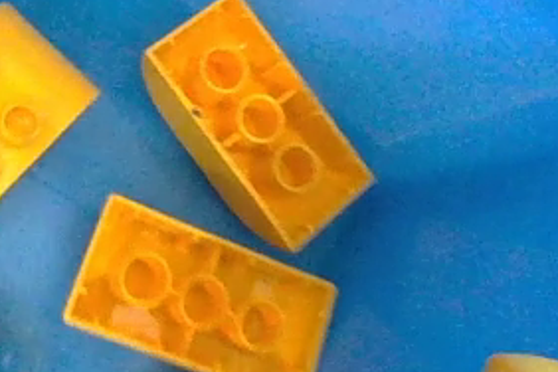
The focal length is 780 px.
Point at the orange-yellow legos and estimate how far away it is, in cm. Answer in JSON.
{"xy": [200, 297], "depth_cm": 19.5}
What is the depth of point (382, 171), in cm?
22.1
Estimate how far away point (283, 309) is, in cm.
19.8
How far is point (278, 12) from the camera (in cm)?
19.8
